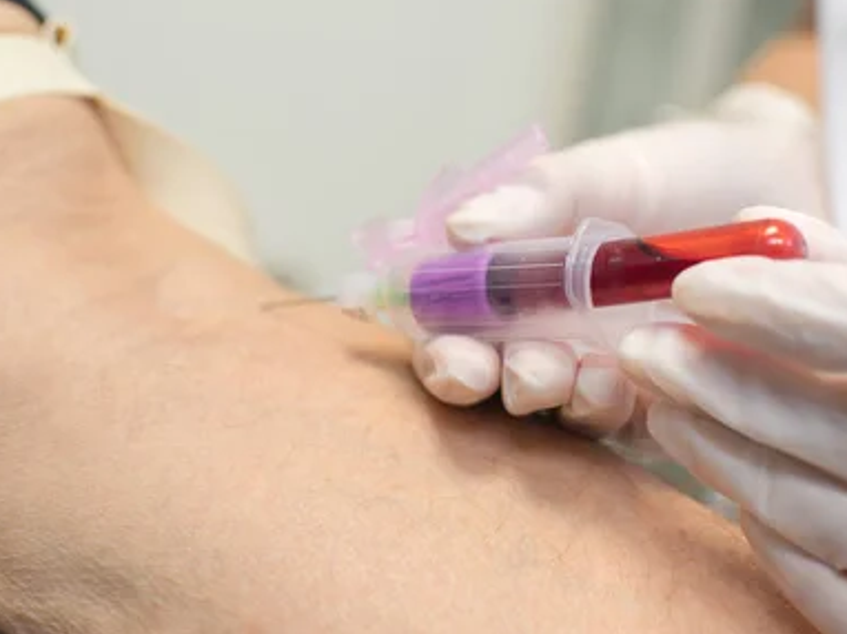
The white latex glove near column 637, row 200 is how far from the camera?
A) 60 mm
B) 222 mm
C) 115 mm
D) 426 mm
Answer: D
